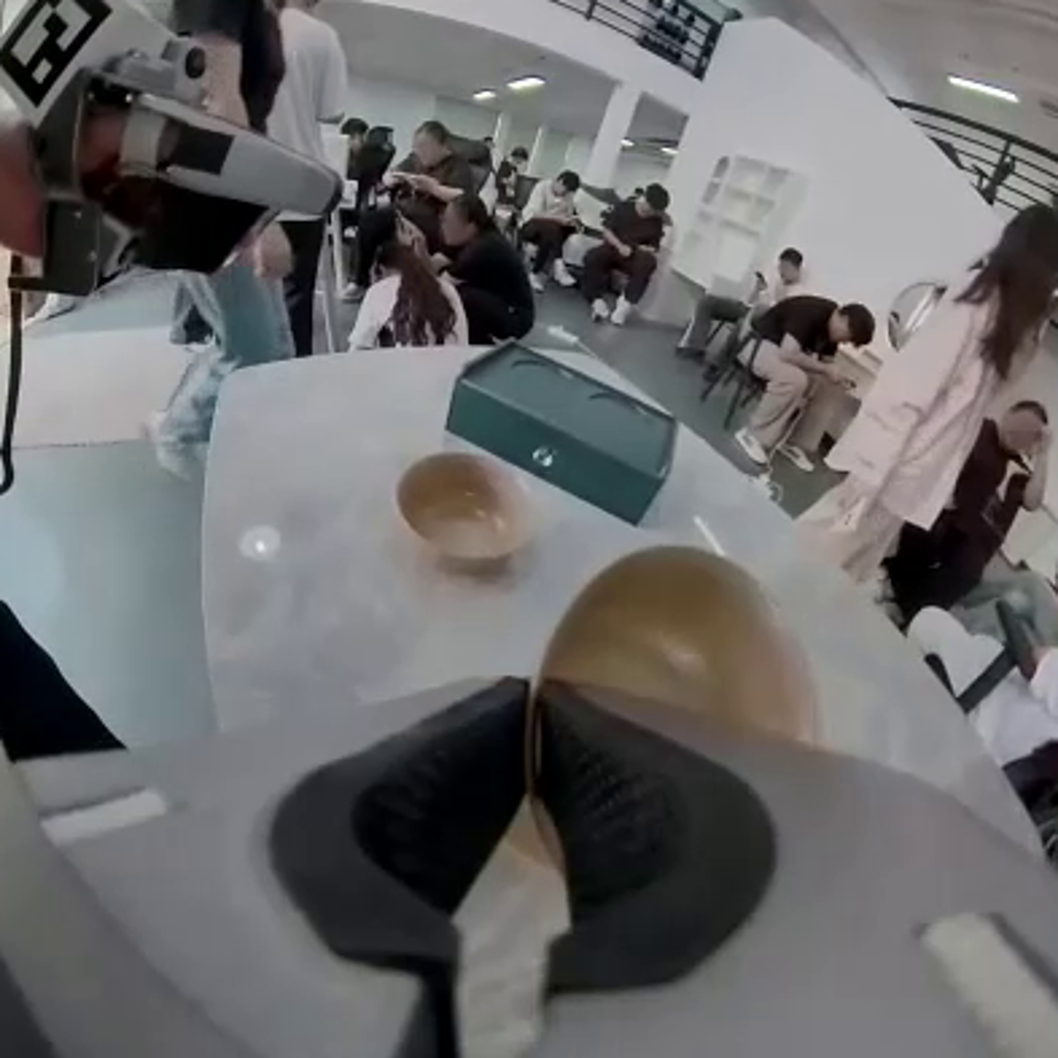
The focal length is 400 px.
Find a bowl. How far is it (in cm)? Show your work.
Location: (464, 507)
Opposite edges: (419, 462), (512, 555)
Apparent span = sqrt((512 - 419)^2 + (555 - 462)^2) = 132 px
Real span: about 11.8 cm
Depth = focal length * real span / apparent span = 400 * 11.8 / 132 = 35.8 cm
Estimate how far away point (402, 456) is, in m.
0.429
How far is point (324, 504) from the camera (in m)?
0.351
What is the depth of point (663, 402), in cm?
268.2
